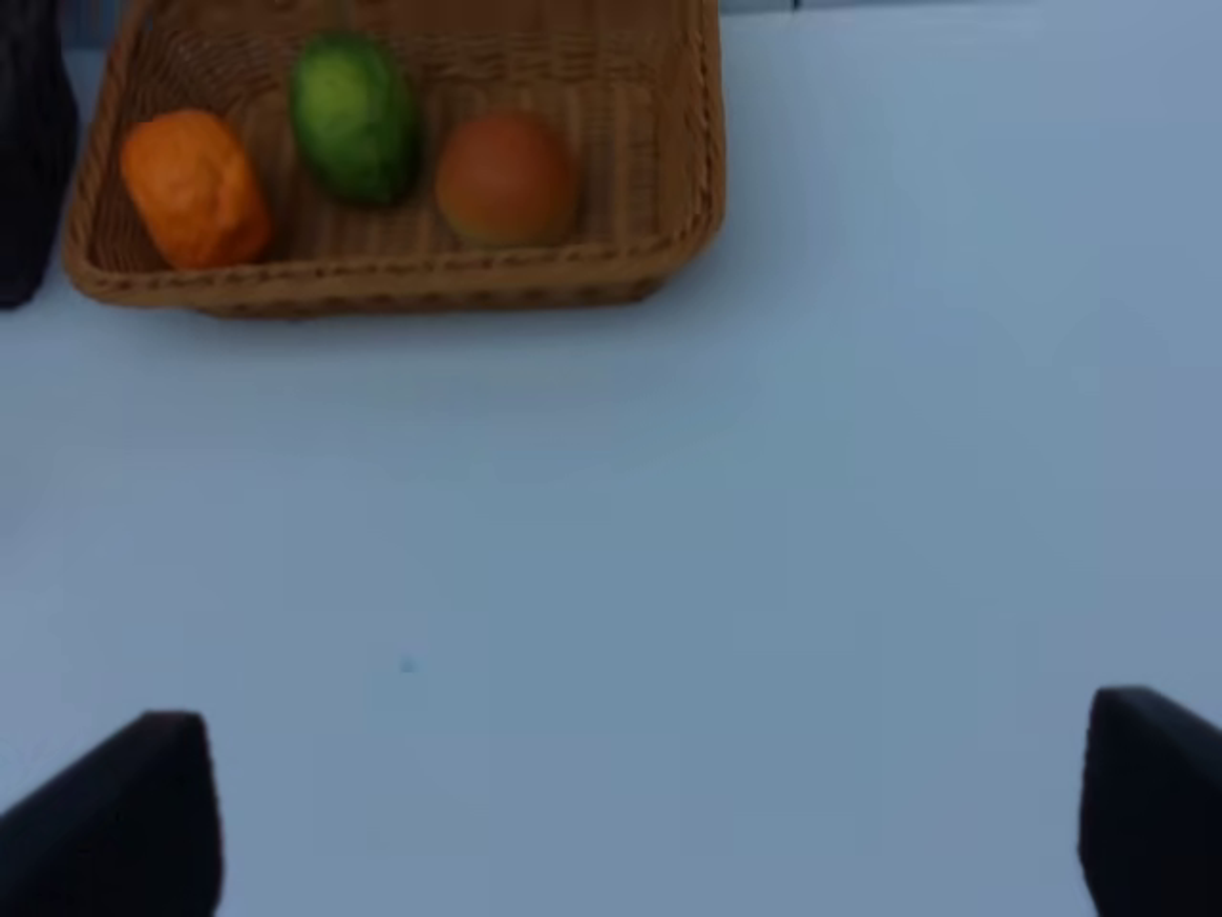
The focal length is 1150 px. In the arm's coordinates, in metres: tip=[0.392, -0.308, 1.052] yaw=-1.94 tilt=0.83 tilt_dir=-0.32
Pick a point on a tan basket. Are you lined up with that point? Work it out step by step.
Tan basket: pixel (380, 287)
Spot straight below the gripper: below the image
Error right in the image ≈ -0.115 m
Error up in the image ≈ 0.257 m
Image right, in the arm's axes = (cos(yaw), sin(yaw)) = (cos(-1.94), sin(-1.94)) = (-0.361, -0.933)
Image up, in the arm's axes = (-sin(yaw), cos(yaw)) = (0.933, -0.361)
Move = error right × image right + error up × image up = -0.115 × (-0.361, -0.933) + 0.257 × (0.933, -0.361) = (0.281, 0.015) m
Target = tip + move = (0.392, -0.308) + (0.281, 0.015) = (0.673, -0.293) m
Length of the move = √(0.281² + 0.015²) = 0.281 m
Lined up (within 0.02 m)? 0.281 ≥ 0.02, so no
